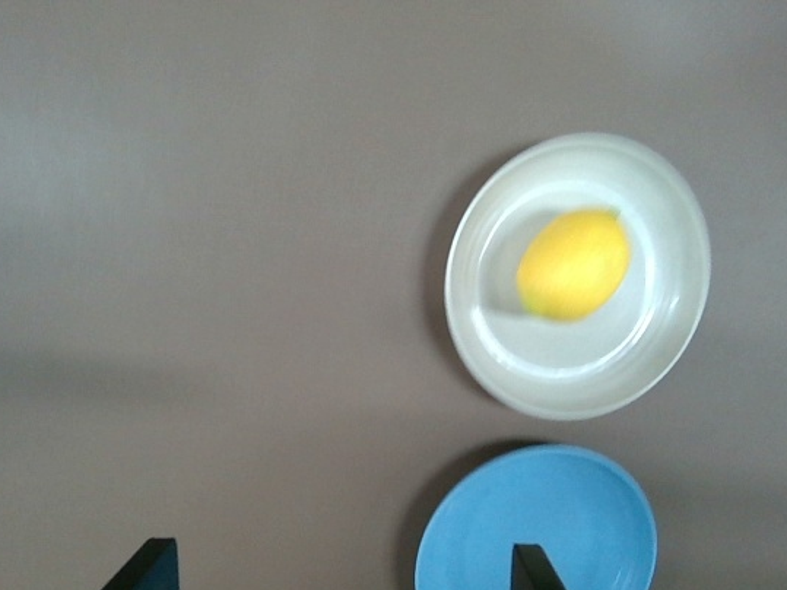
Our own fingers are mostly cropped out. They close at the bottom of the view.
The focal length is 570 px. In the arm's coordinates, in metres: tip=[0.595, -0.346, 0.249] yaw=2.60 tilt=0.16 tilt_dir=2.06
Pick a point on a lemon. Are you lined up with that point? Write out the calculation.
Lemon: pixel (573, 266)
Spot straight below the gripper: (320, 385)
Gap right in the picture ≈ 0.161 m
Gap up in the picture ≈ 0.084 m
Picture right, in the arm's axes = (cos(yaw), sin(yaw)) = (cos(2.60), sin(2.60)) = (-0.857, 0.516)
Picture up, in the arm's axes = (-sin(yaw), cos(yaw)) = (-0.516, -0.857)
Move = gap right · picture right + gap up · picture up = 0.161 · (-0.857, 0.516) + 0.084 · (-0.516, -0.857) = (-0.181, 0.011) m
Target = tip + move = (0.595, -0.346) + (-0.181, 0.011) = (0.414, -0.335) m
Distance to move = √((-0.181)² + 0.011²) = 0.181 m
Lined up (within 0.02 m)? 0.181 ≥ 0.02, so no
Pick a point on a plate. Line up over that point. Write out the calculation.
Plate: pixel (583, 368)
Spot straight below the gripper: (320, 385)
Gap right in the picture ≈ 0.197 m
Gap up in the picture ≈ 0.006 m
Picture right, in the arm's axes = (cos(yaw), sin(yaw)) = (cos(2.60), sin(2.60)) = (-0.857, 0.516)
Picture up, in the arm's axes = (-sin(yaw), cos(yaw)) = (-0.516, -0.857)
Move = gap right · picture right + gap up · picture up = 0.197 · (-0.857, 0.516) + 0.006 · (-0.516, -0.857) = (-0.172, 0.097) m
Target = tip + move = (0.595, -0.346) + (-0.172, 0.097) = (0.423, -0.249) m
Distance to move = √((-0.172)² + 0.097²) = 0.197 m
Lined up already (within 0.02 m)? 0.197 ≥ 0.02, so no
